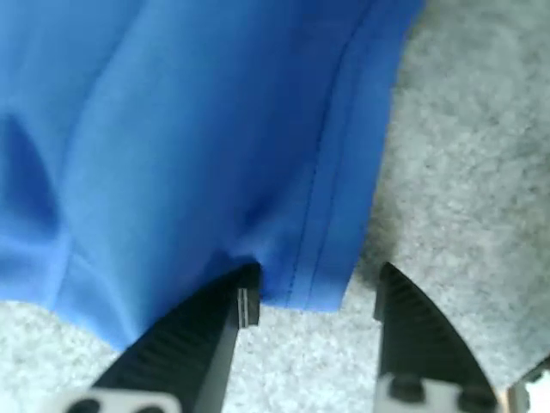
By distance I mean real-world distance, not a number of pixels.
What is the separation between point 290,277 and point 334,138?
4.2cm

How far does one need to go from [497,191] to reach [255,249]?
71mm

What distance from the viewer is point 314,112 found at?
0.322 ft

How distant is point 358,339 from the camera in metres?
0.129

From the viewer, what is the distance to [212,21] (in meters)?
0.086

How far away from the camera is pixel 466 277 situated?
0.403 ft

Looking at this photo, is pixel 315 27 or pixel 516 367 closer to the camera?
pixel 315 27

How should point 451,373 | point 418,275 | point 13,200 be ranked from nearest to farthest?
point 451,373 < point 13,200 < point 418,275

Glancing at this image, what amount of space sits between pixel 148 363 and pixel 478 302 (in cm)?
10.3

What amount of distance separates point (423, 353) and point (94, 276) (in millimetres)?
89

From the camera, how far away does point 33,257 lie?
0.107m

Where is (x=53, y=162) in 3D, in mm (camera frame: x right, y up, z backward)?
(-56, 12, -100)

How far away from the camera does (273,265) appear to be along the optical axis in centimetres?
11.4

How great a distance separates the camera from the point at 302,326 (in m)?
0.126

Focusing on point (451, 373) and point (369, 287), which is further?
point (369, 287)

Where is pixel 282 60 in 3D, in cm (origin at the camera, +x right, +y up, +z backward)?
(0.2, 3.5, -9.2)

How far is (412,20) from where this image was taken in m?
0.092

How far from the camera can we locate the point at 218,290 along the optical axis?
0.110 meters

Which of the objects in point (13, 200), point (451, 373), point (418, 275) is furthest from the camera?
point (418, 275)

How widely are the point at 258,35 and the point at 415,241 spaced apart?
0.073 metres

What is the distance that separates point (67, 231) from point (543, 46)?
5.22 inches

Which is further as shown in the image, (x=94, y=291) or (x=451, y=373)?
(x=94, y=291)

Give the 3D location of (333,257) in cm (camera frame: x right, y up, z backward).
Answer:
(1.8, -1.5, -11.2)
